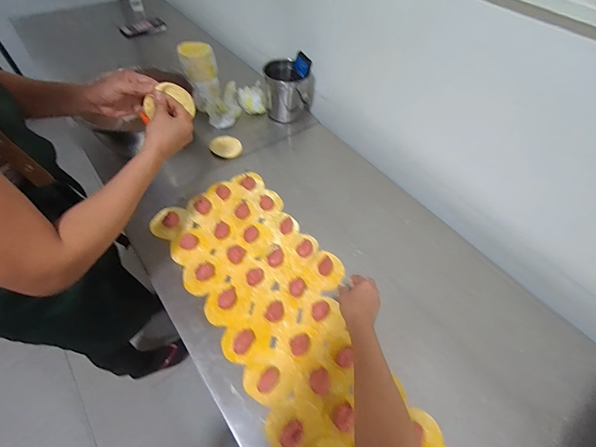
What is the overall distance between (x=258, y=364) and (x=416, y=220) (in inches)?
21.91

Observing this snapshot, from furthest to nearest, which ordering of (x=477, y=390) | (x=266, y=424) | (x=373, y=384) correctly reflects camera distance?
(x=477, y=390), (x=266, y=424), (x=373, y=384)

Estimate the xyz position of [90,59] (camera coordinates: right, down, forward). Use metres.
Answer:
(-0.985, -0.777, 1.452)

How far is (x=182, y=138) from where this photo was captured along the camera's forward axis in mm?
529

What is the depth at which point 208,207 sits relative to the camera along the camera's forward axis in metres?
0.704

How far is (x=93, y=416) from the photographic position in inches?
44.66

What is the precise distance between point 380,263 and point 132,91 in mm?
708

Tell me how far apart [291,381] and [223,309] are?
6.84 inches

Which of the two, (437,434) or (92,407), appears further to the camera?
(92,407)

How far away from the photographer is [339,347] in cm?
54.4

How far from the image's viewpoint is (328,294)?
59.6cm

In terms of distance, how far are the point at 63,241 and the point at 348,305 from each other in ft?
1.337

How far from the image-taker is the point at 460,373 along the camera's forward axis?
0.654m

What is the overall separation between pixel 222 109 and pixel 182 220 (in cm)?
39.4

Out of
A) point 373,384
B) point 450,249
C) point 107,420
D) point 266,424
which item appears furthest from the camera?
point 107,420

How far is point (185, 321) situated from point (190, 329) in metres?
0.018

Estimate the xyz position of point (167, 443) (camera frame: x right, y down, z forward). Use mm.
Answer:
(-466, 785, 1095)

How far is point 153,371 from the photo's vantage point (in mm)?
1183

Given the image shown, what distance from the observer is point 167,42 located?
1237mm

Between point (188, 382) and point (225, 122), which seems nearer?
point (225, 122)

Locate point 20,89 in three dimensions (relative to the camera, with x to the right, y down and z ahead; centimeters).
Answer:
(-45.5, -21.9, 50.3)

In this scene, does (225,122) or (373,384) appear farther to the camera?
(225,122)

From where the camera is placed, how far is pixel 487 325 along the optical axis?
0.685 metres
